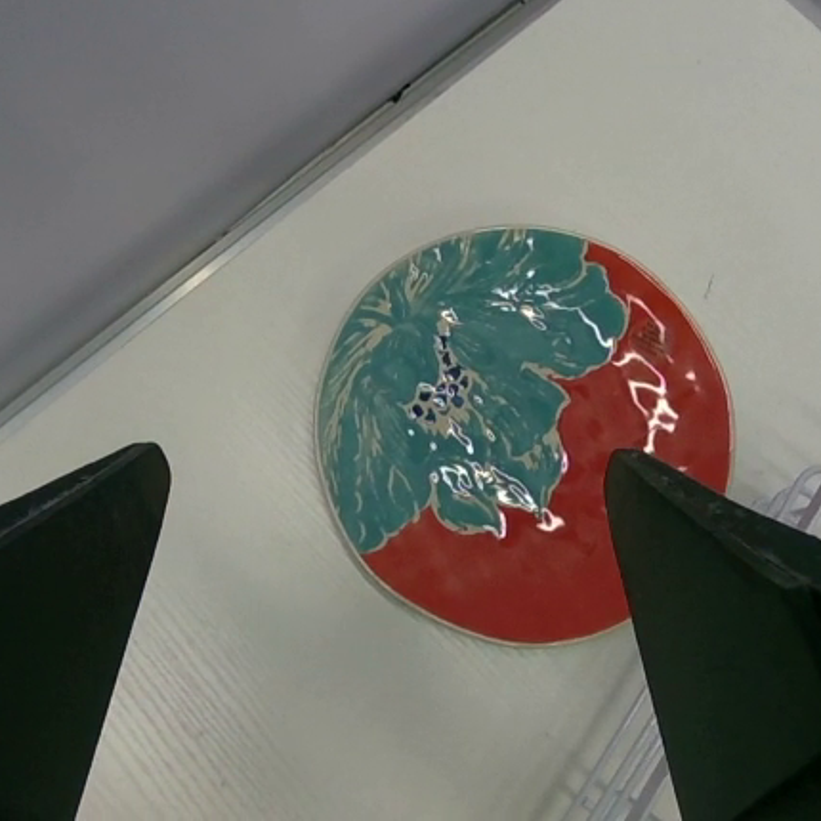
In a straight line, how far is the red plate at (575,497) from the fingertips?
25.3 centimetres
